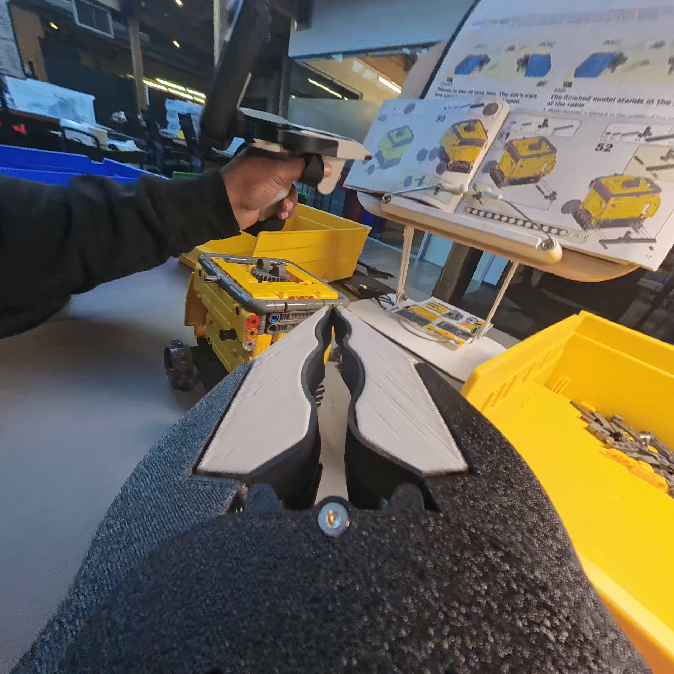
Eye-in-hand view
Question: The surface at (x=276, y=132) is how far from the camera?
Answer: Approximately 27.4 centimetres

Question: Quick check: how far is the surface at (x=15, y=299) from the surface at (x=557, y=573)?
Answer: Approximately 38.6 centimetres

Question: Which of the surface at (x=557, y=573) and the surface at (x=529, y=354) is at the front, depth-wise?
Answer: The surface at (x=557, y=573)

Question: Can you tell me which is farther away, the surface at (x=380, y=434) or the surface at (x=15, y=299)?
Answer: The surface at (x=15, y=299)

